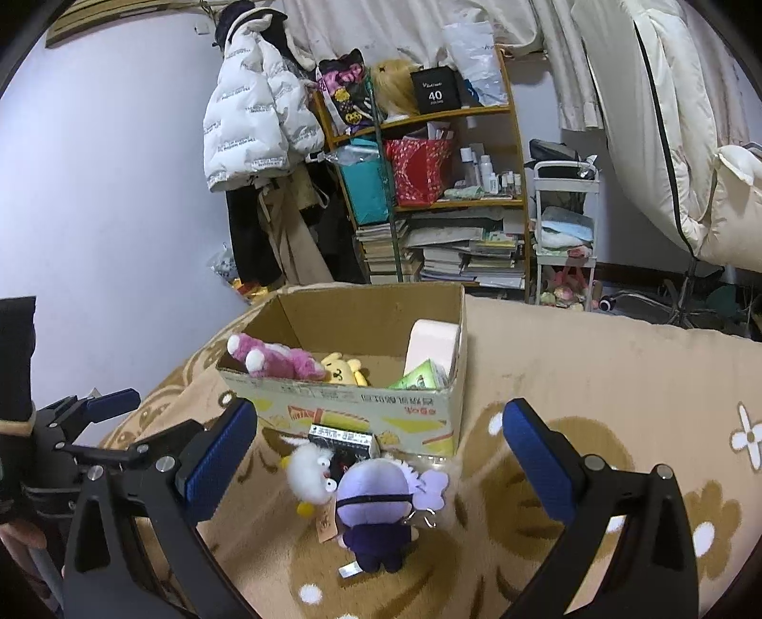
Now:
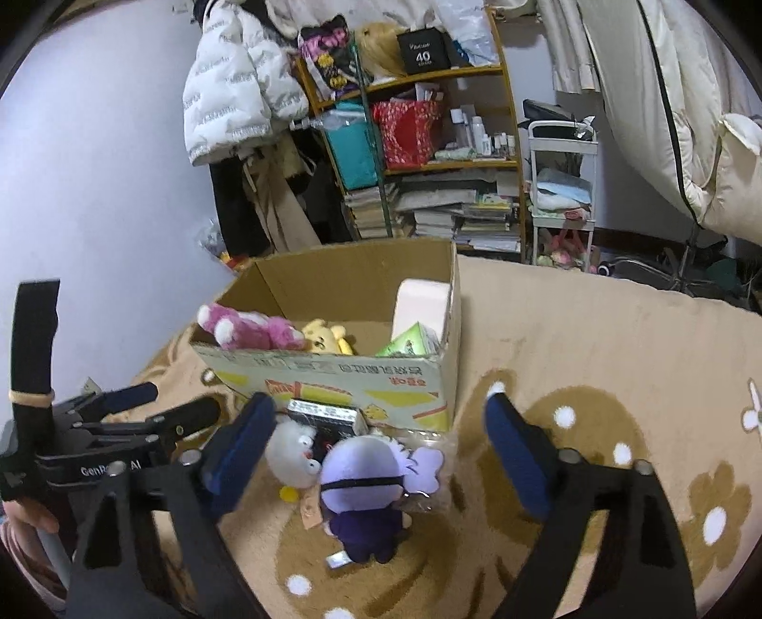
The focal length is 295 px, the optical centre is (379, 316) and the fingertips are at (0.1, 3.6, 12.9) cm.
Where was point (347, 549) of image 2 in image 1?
[359, 560]
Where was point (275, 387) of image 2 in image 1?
[298, 412]
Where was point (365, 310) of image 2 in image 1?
[379, 346]
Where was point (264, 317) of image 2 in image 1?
[287, 348]
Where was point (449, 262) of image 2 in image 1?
[458, 305]
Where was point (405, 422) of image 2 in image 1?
[415, 447]
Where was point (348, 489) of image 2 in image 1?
[362, 505]
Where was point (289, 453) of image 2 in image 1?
[309, 473]
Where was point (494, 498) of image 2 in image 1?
[494, 515]
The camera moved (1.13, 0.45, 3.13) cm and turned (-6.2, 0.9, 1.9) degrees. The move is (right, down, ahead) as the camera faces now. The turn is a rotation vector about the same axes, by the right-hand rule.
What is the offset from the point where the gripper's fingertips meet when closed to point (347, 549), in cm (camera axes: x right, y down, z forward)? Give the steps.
Match in image 1: (359, 560)
Lens distortion: too large to triangulate
Estimated depth ≈ 17.1 cm
Right of the camera ≈ -2.5 cm
Down from the camera ≈ 17.8 cm
Offset = (right, down, depth) − fingertips = (-2.5, 17.8, 17.1) − (0.1, 3.6, 12.9) = (-2.6, 14.2, 4.2) cm
Would closing now pinch that exact spot? no
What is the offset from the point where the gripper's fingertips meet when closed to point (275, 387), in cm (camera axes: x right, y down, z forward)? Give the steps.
Match in image 1: (298, 412)
Lens distortion: small
With the camera's turn undone = (298, 412) rotated by (6.2, -0.9, -1.9) degrees = (298, 381)
Shift in x = 298 − 275 = 23 px
Pixels from centre = 298 − 379 = -81 px
Depth = (focal length × move right − pixels from centre × move ahead) / shift = (295 × 1.13 − (-81) × 3.13) / 23 = (333.35 − (-253.53)) / 23 = 586.88 / 23 = 25.5 cm
Right of the camera ≈ -9.6 cm
Down from the camera ≈ 6.6 cm
Offset = (right, down, depth) − fingertips = (-9.6, 6.6, 25.5) − (0.1, 3.6, 12.9) = (-9.7, 3.0, 12.6) cm
Would closing now pinch that exact spot? no
